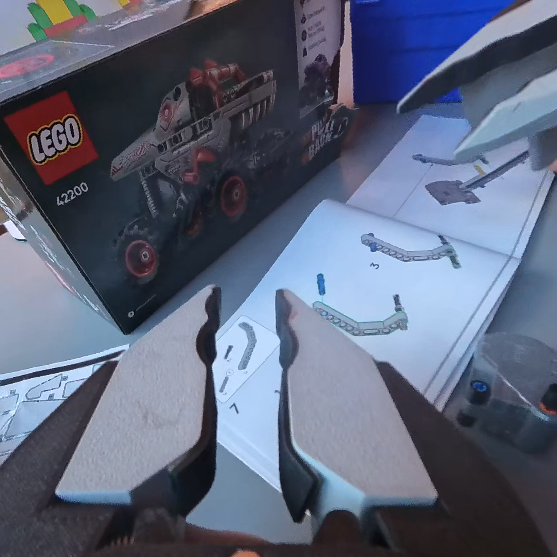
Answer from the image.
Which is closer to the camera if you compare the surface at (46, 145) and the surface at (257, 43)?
surface at (46, 145)
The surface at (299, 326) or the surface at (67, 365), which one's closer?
surface at (299, 326)
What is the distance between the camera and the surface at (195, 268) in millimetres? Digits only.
264
